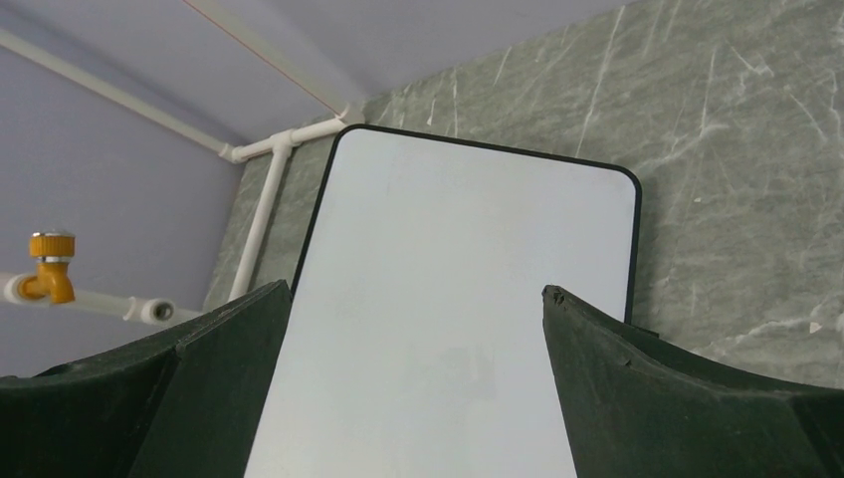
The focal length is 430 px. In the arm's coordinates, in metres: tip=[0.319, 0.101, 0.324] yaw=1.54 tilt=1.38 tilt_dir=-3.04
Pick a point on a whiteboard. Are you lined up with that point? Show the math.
Whiteboard: at (458, 223)
Where the gripper would land if it went straight down: (629, 389)
Offset right in the picture: about -0.094 m
Offset up in the picture: about 0.139 m
Picture right, in the arm's axes = (cos(yaw), sin(yaw)) = (cos(1.54), sin(1.54)) = (0.031, 1.000)
Picture up, in the arm's axes = (-sin(yaw), cos(yaw)) = (-1.000, 0.031)
Move = offset right * picture right + offset up * picture up = -0.094 * (0.031, 1.000) + 0.139 * (-1.000, 0.031) = (-0.142, -0.090) m
New position = tip + move = (0.319, 0.101) + (-0.142, -0.090) = (0.177, 0.011) m
Distance to move = sqrt((-0.142)^2 + (-0.090)^2) = 0.168 m
Lined up (within 0.02 m)? 0.168 >= 0.02, so no
